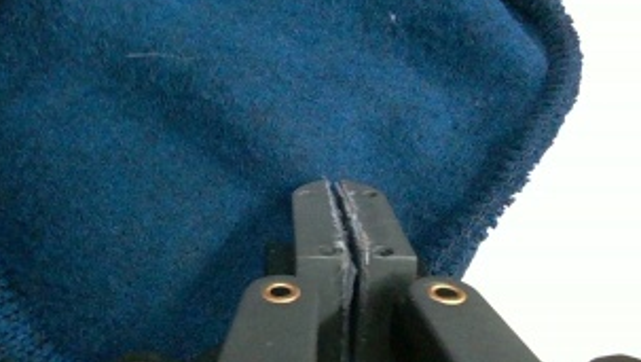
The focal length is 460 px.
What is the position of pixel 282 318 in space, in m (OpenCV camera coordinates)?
(-0.005, 0.019, 0.064)

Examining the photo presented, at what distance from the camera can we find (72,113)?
10.4cm

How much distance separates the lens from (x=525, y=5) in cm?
16.6

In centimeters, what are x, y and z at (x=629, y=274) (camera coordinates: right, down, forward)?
(9.6, 2.9, 14.7)

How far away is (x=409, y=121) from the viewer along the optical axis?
0.410ft

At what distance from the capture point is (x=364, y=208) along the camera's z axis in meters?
0.094

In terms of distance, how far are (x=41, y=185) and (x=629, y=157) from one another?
0.594 feet

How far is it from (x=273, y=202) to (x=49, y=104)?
0.187 ft

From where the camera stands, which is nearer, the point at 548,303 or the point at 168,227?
the point at 168,227

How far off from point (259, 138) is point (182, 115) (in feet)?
0.063

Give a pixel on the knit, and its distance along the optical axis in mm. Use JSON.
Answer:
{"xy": [163, 96], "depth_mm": 109}

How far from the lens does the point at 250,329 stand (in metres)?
0.062

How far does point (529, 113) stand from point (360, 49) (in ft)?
0.172

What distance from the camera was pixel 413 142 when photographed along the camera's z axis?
122 millimetres

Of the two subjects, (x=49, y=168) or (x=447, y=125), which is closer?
(x=49, y=168)

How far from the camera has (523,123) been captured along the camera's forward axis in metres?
0.135

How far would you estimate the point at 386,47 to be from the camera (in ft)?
0.449
